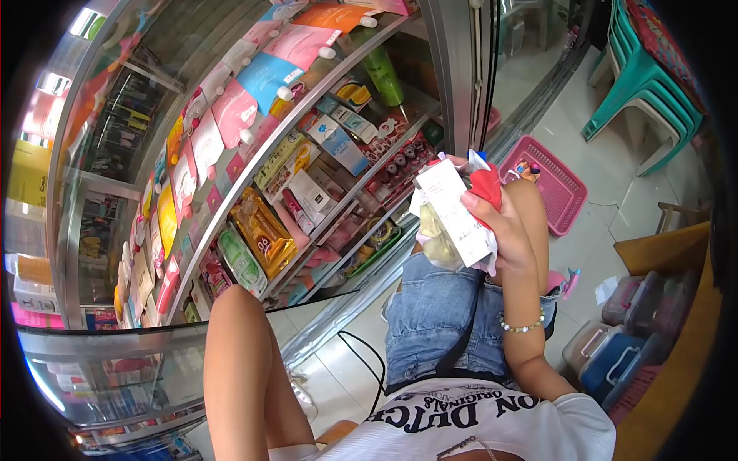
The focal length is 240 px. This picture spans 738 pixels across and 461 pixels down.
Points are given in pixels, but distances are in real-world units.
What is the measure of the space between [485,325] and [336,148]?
0.379 m

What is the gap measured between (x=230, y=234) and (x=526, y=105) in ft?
3.490

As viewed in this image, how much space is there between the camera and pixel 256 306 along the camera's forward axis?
0.731ft

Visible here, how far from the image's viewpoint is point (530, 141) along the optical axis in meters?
0.621

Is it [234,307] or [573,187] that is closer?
[234,307]

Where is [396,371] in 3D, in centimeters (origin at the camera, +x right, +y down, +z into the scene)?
(5.2, 26.0, 39.2)

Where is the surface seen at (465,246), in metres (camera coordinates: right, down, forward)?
(0.095, 0.013, 0.220)

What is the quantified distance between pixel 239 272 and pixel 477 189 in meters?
0.466

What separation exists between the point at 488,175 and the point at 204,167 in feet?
1.028

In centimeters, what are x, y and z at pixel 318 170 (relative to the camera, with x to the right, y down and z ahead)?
(-10.4, -13.1, 47.3)

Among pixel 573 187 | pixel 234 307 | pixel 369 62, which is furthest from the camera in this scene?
pixel 573 187

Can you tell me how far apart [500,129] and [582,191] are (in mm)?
373

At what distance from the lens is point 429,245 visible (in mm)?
254

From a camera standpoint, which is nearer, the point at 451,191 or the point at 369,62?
the point at 451,191

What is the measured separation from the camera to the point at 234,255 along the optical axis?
0.444 m

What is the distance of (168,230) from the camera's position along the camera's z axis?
0.836 feet

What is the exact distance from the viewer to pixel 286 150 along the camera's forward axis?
43.1cm

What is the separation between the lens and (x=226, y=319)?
0.177 m

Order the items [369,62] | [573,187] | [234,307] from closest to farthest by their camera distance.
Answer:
[234,307], [369,62], [573,187]

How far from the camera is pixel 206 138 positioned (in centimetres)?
23.9

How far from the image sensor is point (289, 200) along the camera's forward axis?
418 millimetres

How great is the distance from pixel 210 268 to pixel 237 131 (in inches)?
15.43
